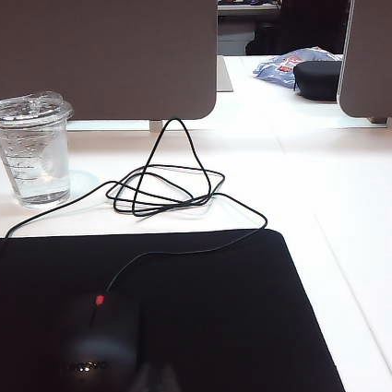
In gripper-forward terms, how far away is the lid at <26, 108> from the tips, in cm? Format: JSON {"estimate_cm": 38.0}
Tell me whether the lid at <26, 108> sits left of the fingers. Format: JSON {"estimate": true}
